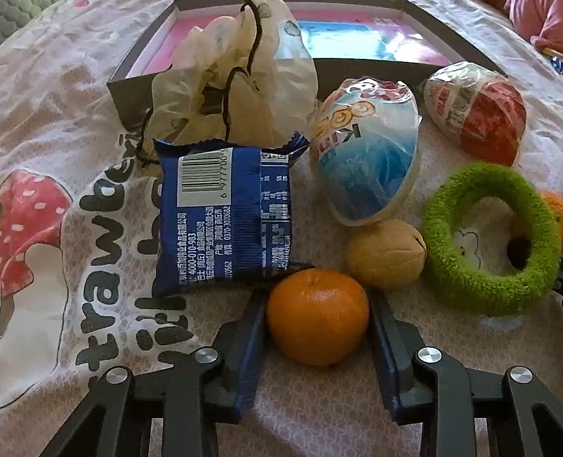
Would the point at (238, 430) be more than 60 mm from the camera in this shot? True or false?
true
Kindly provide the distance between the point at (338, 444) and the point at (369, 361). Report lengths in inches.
approx 1.3 in
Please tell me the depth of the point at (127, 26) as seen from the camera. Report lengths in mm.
That's 291 mm.
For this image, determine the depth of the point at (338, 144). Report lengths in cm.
Roughly 11.1 cm.
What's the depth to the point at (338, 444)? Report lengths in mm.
It's 86 mm away.
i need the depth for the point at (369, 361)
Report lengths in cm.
10.5 cm, roughly.
